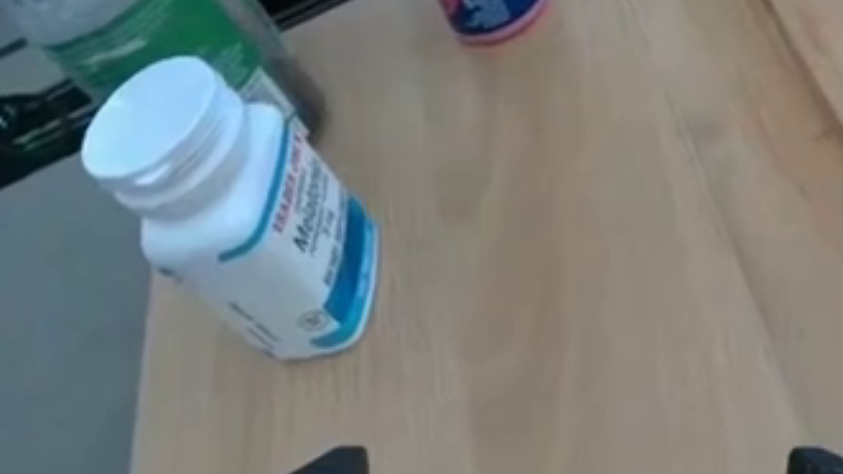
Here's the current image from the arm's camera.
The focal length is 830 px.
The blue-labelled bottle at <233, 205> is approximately 0.053 metres in width.
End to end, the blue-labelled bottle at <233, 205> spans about 0.088 metres.
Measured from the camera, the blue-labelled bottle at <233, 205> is 0.204 metres away.
